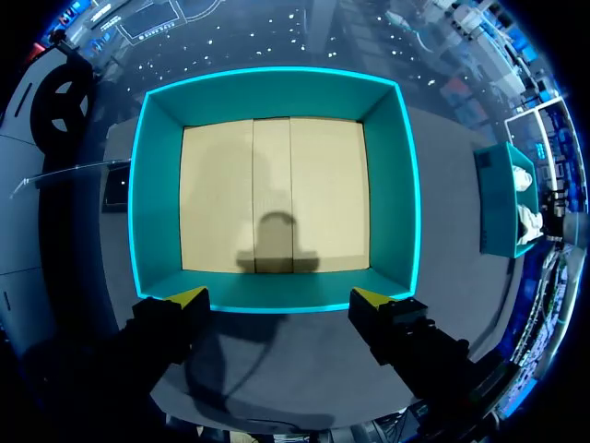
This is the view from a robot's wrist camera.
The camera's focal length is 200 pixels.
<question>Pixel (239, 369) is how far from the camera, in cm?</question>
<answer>33.9 cm</answer>
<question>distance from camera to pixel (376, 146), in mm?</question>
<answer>292 mm</answer>
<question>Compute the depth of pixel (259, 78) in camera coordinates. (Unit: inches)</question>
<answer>8.3 in</answer>
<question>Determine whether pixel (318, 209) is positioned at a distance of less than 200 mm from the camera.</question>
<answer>no</answer>
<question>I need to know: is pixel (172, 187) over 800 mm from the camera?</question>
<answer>no</answer>
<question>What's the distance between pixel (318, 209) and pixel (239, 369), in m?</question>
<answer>0.393 m</answer>
